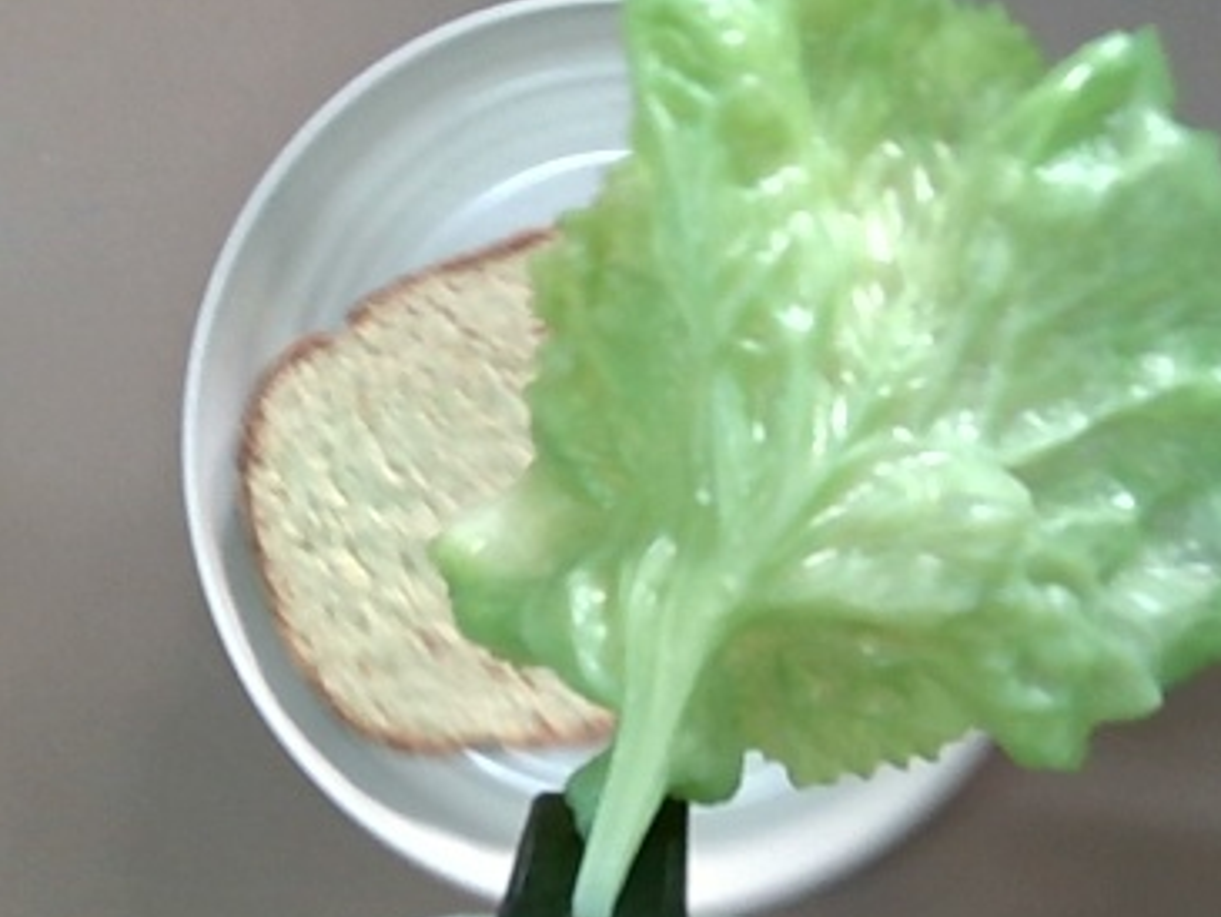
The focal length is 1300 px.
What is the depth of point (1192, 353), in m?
0.166
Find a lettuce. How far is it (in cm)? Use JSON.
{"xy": [904, 423], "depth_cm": 16.1}
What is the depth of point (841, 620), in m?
0.162
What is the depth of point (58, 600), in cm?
33.9
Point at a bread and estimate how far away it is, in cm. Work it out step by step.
Pixel: (393, 416)
Edge pixels: (380, 293), (444, 750)
Size in pixels = √((444 − 380)² + (750 − 293)²) = 461 px
Actual size ≈ 10.4 cm
Depth = focal length × actual size / size in pixels = 1300 × 10.4 / 461 = 29.3 cm
